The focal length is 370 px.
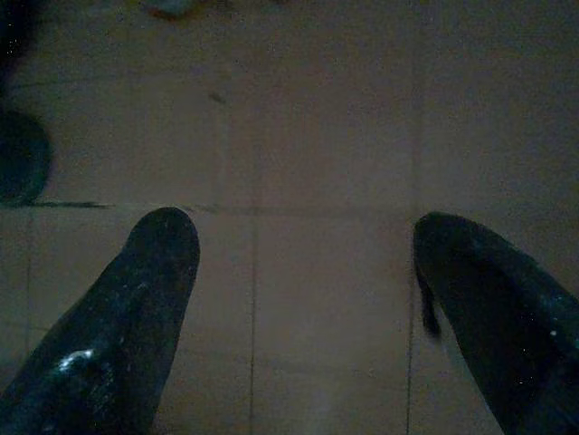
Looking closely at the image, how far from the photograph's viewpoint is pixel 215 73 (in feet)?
2.505

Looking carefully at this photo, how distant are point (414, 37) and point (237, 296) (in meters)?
0.589

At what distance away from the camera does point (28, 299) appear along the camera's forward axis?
0.910 m

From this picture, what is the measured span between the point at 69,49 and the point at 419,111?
2.642 ft

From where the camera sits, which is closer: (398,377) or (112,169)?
(398,377)

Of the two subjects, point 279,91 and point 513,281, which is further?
point 279,91

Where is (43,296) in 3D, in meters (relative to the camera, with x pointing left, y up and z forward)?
(0.608, -0.198, 0.897)

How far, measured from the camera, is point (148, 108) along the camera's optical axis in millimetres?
811

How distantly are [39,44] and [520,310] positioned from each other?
3.716 ft

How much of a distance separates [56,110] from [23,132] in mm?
89

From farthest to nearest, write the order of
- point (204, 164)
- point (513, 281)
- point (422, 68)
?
point (204, 164), point (422, 68), point (513, 281)

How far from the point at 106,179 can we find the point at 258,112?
1.285 ft

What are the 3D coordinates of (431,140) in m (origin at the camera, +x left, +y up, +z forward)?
(-0.240, 0.131, 0.638)

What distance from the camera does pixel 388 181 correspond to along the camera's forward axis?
2.177 feet

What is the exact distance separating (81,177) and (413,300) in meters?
0.776

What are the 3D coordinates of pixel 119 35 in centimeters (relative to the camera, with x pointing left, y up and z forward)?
(38.9, 40.4, 82.7)

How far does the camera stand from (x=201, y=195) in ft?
2.557

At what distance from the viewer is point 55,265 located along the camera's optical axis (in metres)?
0.886

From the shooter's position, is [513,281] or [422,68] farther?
[422,68]

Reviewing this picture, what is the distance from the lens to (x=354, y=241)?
68.7cm

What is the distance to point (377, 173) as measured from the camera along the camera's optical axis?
66.8 cm

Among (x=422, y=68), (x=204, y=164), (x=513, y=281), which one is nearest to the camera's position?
(x=513, y=281)

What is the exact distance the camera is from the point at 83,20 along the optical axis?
85.1cm
